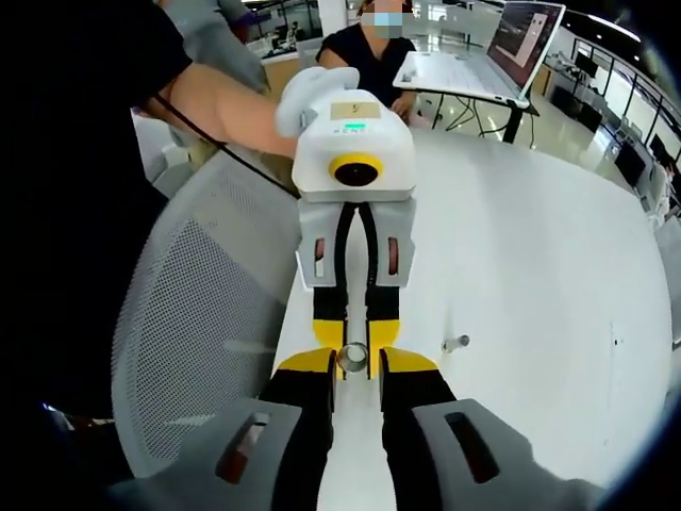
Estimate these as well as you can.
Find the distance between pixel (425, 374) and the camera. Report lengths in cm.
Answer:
7.7cm.
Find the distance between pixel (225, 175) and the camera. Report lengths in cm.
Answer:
22.5cm.
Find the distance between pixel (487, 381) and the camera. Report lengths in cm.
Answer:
19.7cm.
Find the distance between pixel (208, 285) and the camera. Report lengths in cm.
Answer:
21.5cm.
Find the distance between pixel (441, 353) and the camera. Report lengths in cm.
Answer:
22.5cm.
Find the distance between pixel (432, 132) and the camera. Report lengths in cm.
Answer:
44.5cm.
